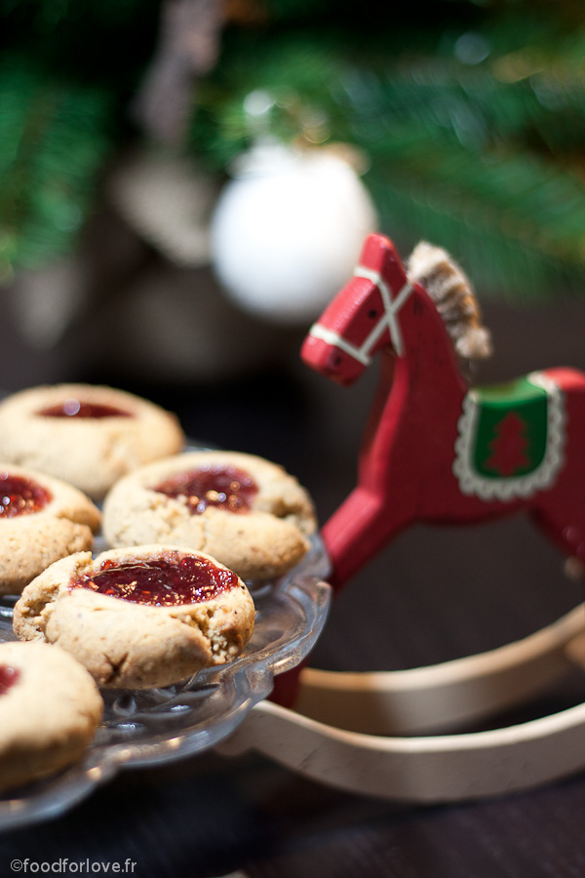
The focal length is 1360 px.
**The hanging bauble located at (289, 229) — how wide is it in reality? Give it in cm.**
5.7 centimetres.

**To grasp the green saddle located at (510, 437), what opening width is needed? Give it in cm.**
3.0 centimetres.

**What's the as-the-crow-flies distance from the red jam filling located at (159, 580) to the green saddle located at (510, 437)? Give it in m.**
0.113 metres.

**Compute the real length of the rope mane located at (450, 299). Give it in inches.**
1.3 inches.

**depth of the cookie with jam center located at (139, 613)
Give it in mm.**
288 millimetres.

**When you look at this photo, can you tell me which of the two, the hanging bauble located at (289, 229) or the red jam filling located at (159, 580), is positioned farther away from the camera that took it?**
The hanging bauble.

